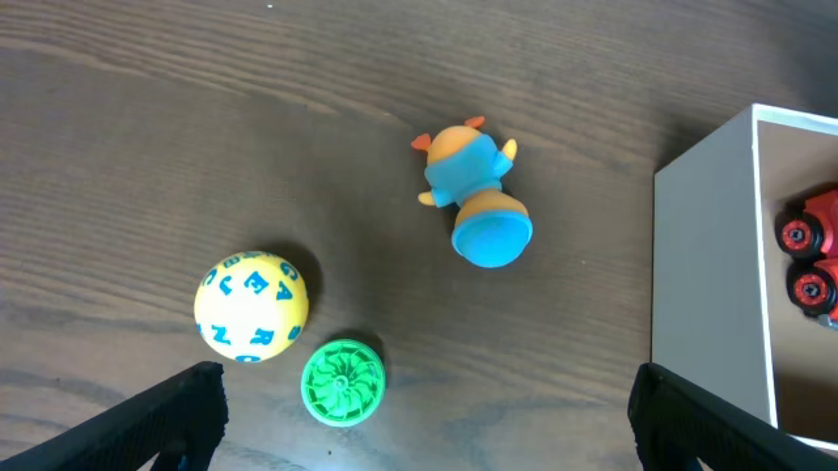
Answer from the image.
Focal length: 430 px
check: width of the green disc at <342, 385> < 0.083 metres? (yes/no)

yes

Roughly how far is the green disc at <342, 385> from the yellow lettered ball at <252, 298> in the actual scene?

0.076 metres

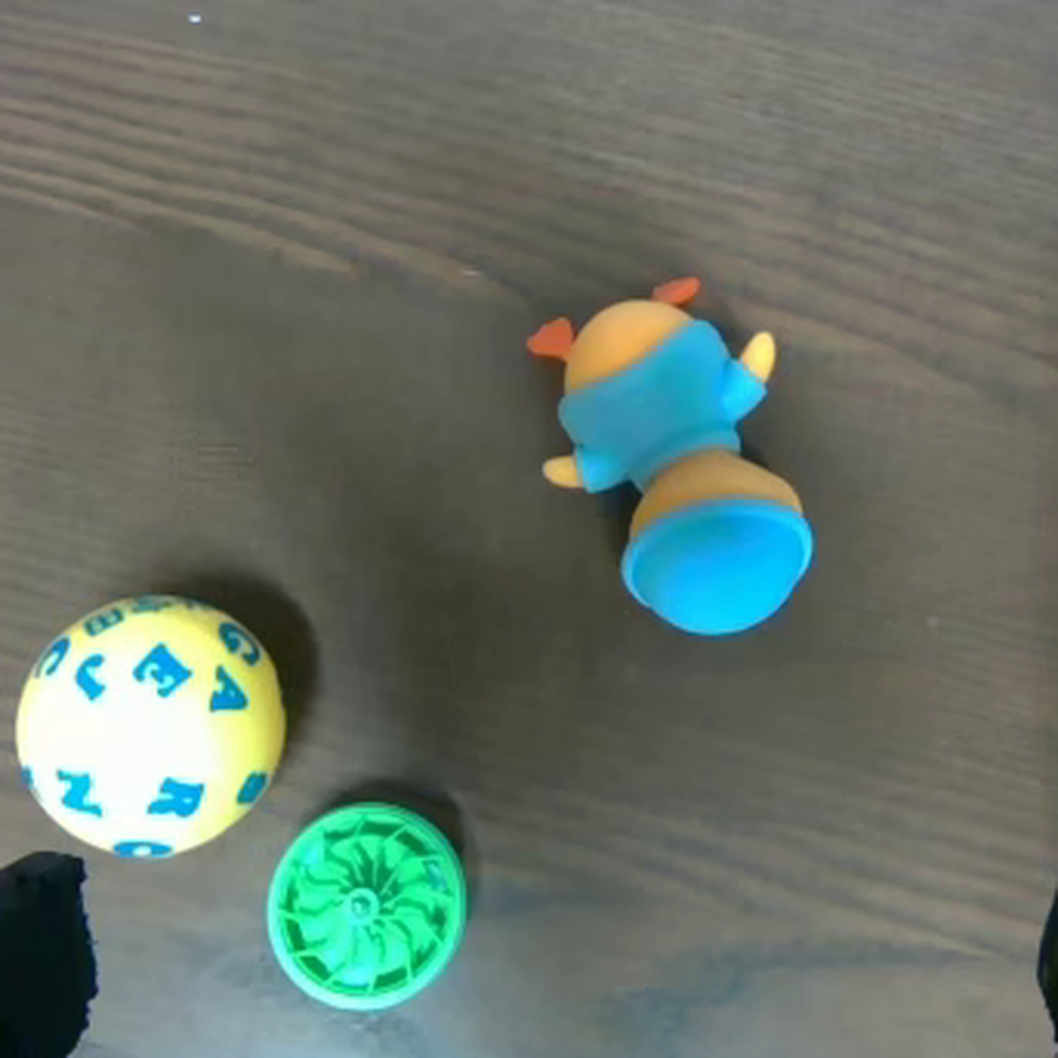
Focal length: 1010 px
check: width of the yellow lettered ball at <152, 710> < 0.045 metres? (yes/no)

no

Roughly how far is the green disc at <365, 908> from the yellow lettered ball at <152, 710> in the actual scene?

0.075 metres

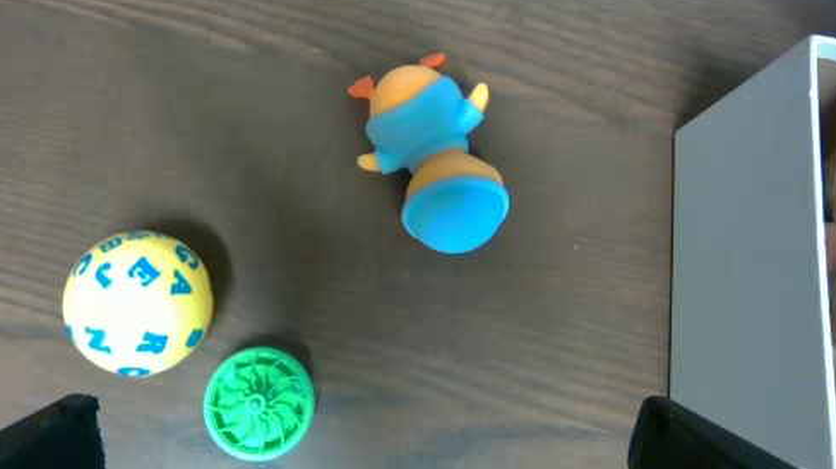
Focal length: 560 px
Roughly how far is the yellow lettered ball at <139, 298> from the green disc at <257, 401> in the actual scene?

0.073 metres

